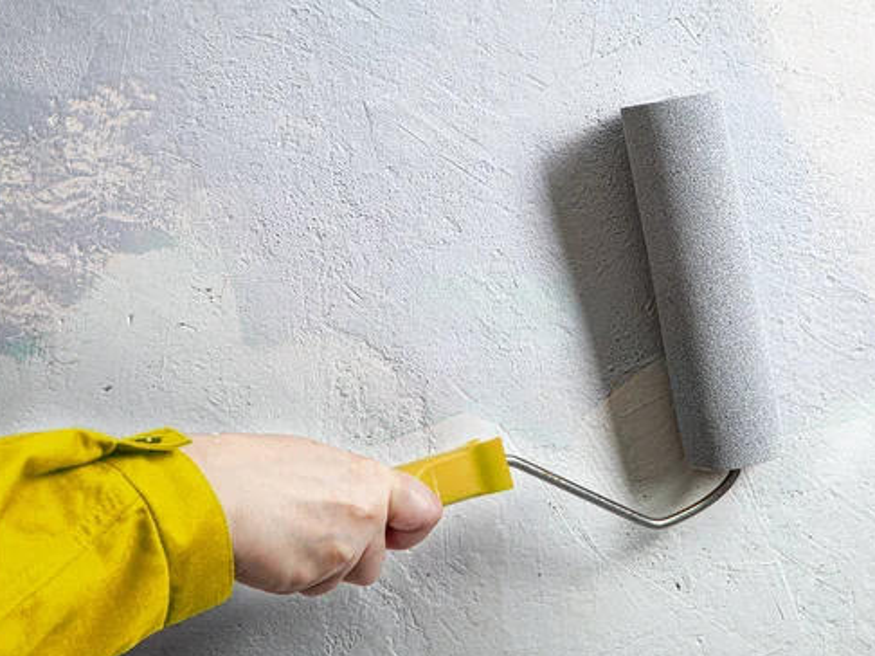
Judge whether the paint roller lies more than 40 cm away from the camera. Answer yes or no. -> Yes.
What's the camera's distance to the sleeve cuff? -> Roughly 69.5 cm.
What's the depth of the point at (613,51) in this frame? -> Roughly 87.4 cm.
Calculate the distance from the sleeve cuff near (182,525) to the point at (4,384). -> Roughly 21.2 cm.
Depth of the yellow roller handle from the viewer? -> Roughly 82.0 cm.
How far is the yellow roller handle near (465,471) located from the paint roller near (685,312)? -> Roughly 14.1 cm.
